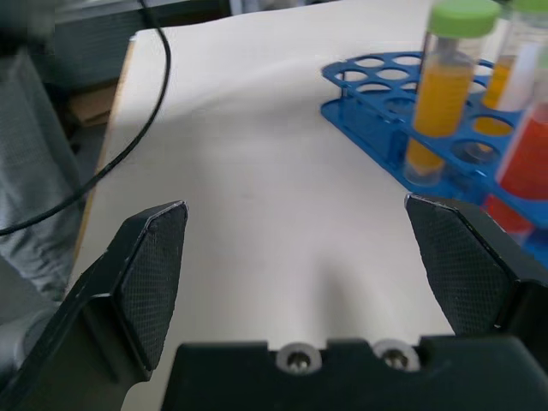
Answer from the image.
estimated 3D distance, the point at column 157, row 268 to the point at column 452, row 325 = 7.0 cm
viewer distance to the point at column 157, row 268 = 7.8 cm
viewer distance to the point at column 344, row 162 = 27.9 cm
the point at column 344, row 162 distance from the point at column 248, row 243 = 11.2 cm
the point at column 452, row 325 observed depth = 7.9 cm
nearer of the point at column 105, row 210 and the point at column 248, row 243 = The point at column 248, row 243
3D distance between the point at column 449, row 92 and the point at column 496, row 387 = 19.6 cm
camera range to the point at column 496, row 387 = 4.2 cm
